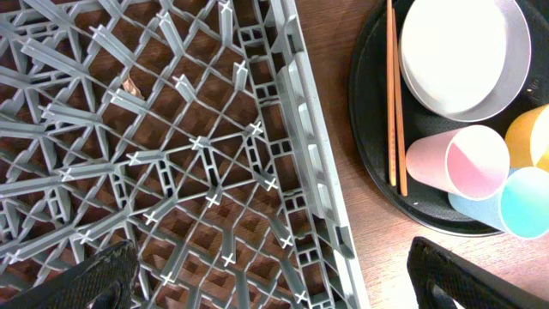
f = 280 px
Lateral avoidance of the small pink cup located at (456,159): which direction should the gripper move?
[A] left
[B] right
[A]
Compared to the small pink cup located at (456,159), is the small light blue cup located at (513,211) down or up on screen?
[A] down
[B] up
[A]
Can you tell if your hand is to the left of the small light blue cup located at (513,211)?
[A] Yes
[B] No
[A]
